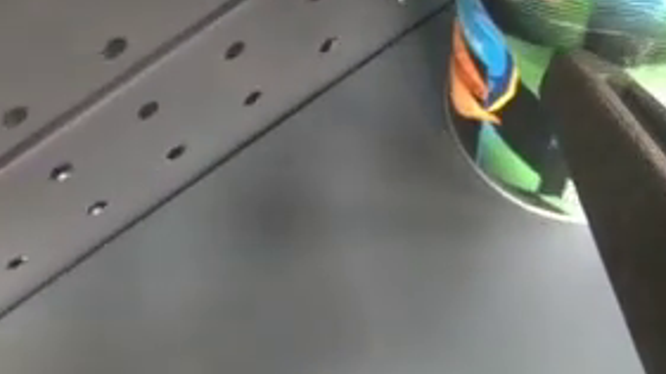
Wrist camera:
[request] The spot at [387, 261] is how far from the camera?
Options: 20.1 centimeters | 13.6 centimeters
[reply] 20.1 centimeters
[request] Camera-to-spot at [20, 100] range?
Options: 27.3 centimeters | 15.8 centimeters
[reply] 15.8 centimeters
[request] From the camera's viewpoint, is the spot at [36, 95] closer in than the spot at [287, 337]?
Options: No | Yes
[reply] Yes
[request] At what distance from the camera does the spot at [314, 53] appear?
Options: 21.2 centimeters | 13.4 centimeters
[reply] 21.2 centimeters
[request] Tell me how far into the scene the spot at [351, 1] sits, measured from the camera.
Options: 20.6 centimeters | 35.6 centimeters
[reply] 20.6 centimeters
